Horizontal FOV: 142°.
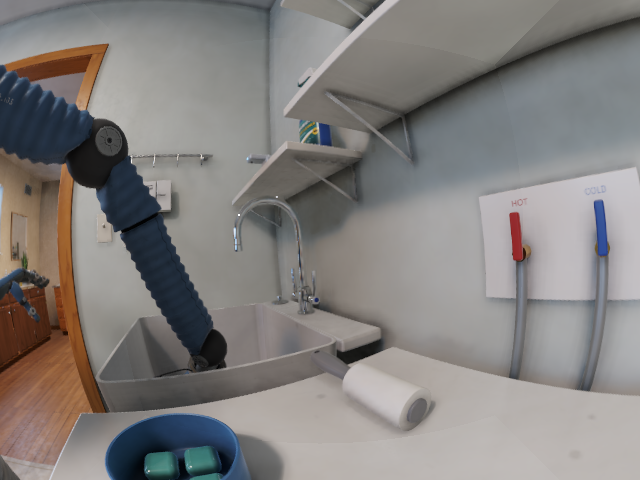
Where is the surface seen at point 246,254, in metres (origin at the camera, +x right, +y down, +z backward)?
(-0.313, 0.062, -1.071)

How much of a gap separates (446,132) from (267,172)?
439 millimetres

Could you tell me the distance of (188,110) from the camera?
96.6cm

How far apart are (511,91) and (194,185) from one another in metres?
1.076

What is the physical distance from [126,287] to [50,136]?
81.9cm

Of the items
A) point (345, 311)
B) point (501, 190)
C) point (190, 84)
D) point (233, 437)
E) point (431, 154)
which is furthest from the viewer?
point (190, 84)

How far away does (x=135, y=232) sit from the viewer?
32.5 cm

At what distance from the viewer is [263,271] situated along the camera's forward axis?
1.103 meters

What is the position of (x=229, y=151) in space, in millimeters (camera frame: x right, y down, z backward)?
(-402, -393, -1059)

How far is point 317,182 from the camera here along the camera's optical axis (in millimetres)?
801

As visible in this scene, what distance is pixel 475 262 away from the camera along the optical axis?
14.59 inches

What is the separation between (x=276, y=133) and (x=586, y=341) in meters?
1.225

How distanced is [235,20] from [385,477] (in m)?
1.845

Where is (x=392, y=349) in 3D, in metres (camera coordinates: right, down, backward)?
(0.137, 0.206, -0.445)

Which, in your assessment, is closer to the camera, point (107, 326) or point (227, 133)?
point (107, 326)

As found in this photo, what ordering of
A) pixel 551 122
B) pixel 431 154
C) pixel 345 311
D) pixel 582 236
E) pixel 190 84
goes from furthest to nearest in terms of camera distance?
pixel 190 84
pixel 345 311
pixel 431 154
pixel 551 122
pixel 582 236

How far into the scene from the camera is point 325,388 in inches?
13.03

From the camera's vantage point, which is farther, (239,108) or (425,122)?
(239,108)

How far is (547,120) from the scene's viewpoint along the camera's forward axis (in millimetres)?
235

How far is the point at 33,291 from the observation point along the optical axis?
1872 mm

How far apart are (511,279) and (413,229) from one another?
22.0 centimetres

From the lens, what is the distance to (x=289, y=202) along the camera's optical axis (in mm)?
999

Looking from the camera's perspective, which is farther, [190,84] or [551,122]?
[190,84]
